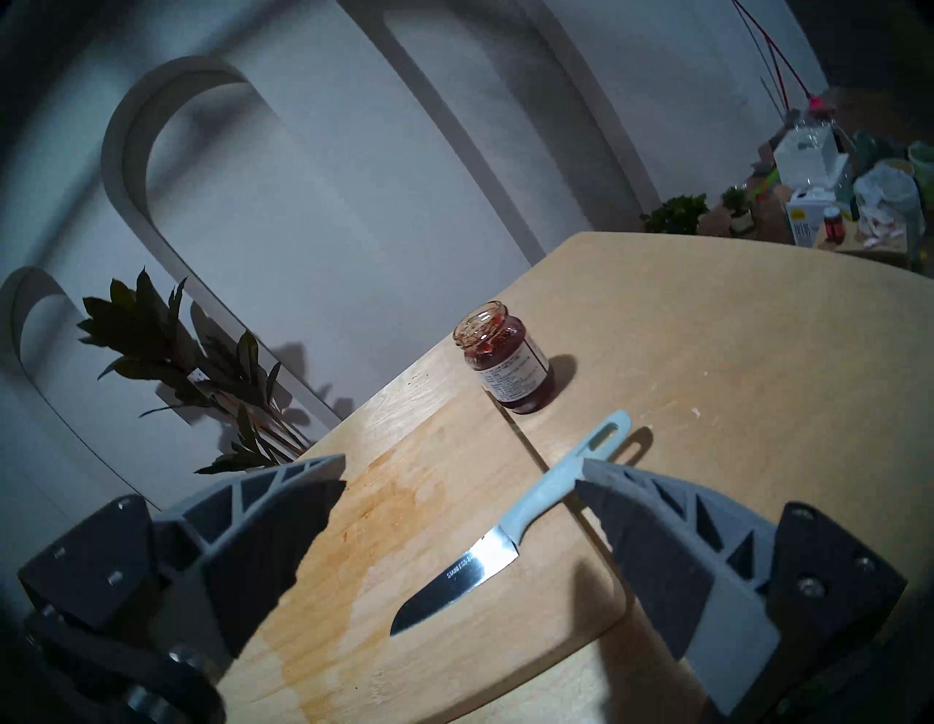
is the jam jar thinner than 4.2 cm across
(yes/no)
No.
Which object lies further away from the lens, the knife at (494, 551) or the jam jar?
jam jar
Estimate the distance between the camera and the stained wooden cutting board. (Unit: cm) No need to be exact. Digits only.
21
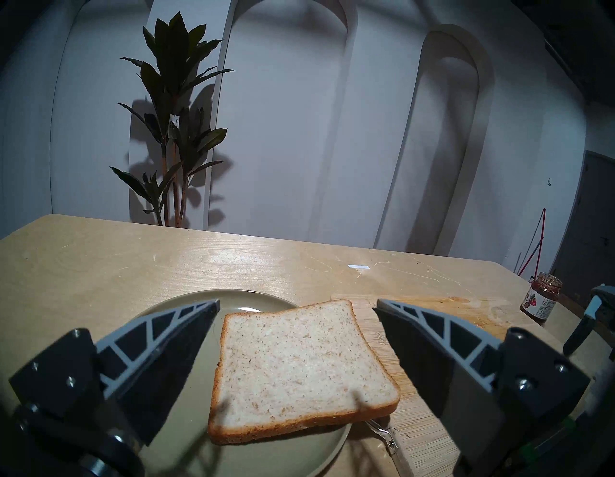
is the bread thinner than 20 cm across
(yes/no)
Yes.
Which object lies further away from the lens, the plate or the bread?
bread
Estimate the distance between the camera and the stained wooden cutting board. (Unit: cm) No need to be exact. Digits only.
13
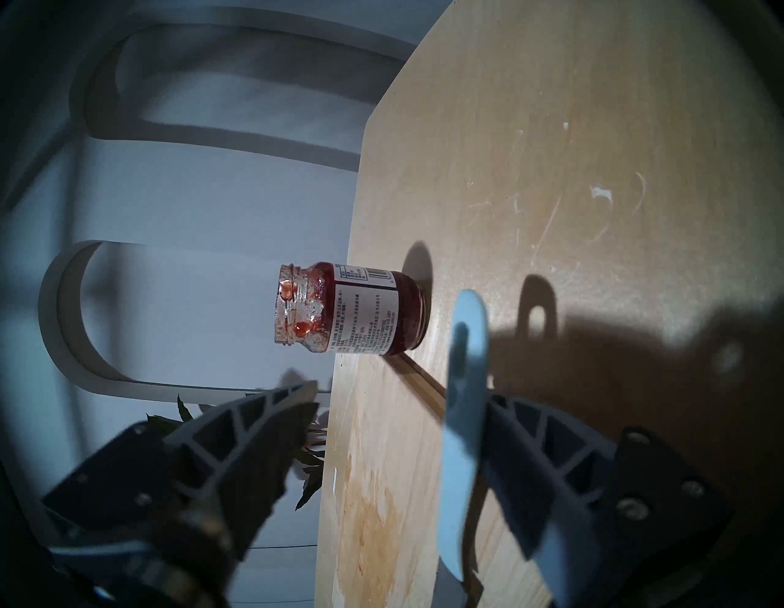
Estimate the distance between the camera and the jam jar. (Unit: cm) No need to be exact. Digits only.
17
